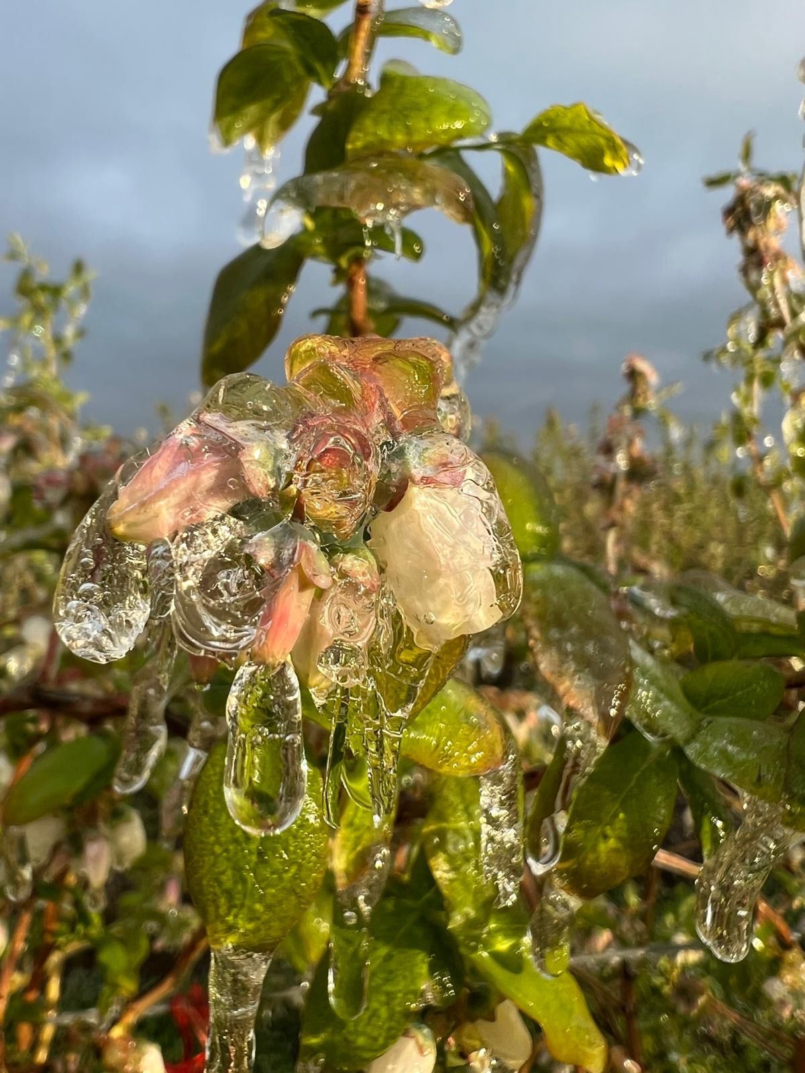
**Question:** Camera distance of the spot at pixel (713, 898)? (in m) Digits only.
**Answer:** 0.098

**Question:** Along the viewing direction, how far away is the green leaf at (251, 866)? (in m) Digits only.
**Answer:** 0.090

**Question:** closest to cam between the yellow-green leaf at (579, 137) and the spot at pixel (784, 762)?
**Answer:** spot at pixel (784, 762)

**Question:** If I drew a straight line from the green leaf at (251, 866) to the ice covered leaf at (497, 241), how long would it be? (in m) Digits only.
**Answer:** 0.070

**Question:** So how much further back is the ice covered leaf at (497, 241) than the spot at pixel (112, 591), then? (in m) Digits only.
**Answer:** 0.039

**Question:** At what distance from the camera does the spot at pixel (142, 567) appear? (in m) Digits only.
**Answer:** 0.083

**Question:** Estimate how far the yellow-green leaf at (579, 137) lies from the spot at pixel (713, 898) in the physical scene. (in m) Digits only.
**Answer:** 0.077

